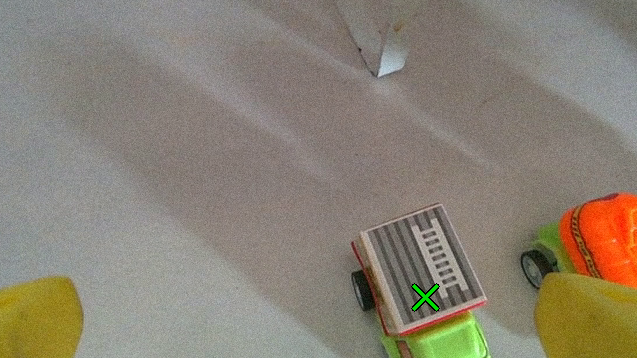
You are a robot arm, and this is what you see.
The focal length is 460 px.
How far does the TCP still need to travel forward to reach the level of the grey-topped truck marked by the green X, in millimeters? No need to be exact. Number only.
21
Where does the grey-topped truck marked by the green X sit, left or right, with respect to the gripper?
right
